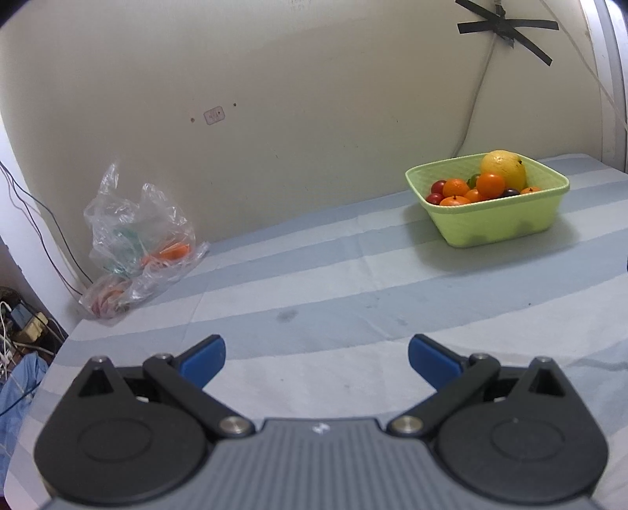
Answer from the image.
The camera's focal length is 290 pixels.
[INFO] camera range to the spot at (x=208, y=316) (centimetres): 33
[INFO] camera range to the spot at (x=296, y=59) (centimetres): 36
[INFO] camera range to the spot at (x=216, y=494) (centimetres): 4
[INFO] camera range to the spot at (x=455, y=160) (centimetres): 36
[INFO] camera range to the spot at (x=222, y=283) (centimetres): 39
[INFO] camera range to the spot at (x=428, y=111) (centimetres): 39
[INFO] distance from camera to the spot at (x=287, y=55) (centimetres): 35
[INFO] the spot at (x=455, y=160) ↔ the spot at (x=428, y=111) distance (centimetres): 10
